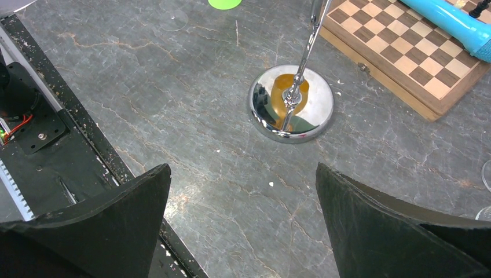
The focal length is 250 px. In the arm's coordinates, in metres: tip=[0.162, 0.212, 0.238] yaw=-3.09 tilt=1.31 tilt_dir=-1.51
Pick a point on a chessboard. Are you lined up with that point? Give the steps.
Chessboard: at (418, 61)
Spot straight below the gripper: (246, 217)
Error right in the picture: about 0.302 m
Error up in the picture: about 0.258 m
Picture right, in the arm's axes = (cos(yaw), sin(yaw)) = (cos(-3.09), sin(-3.09)) = (-0.999, -0.052)
Picture up, in the arm's axes = (-sin(yaw), cos(yaw)) = (0.052, -0.999)
Move = error right * picture right + error up * picture up = 0.302 * (-0.999, -0.052) + 0.258 * (0.052, -0.999) = (-0.288, -0.273) m
Target = tip + move = (0.162, 0.212) + (-0.288, -0.273) = (-0.126, -0.061) m
Length of the move = sqrt((-0.288)^2 + (-0.273)^2) = 0.397 m
Lined up (within 0.02 m)? 0.397 >= 0.02, so no
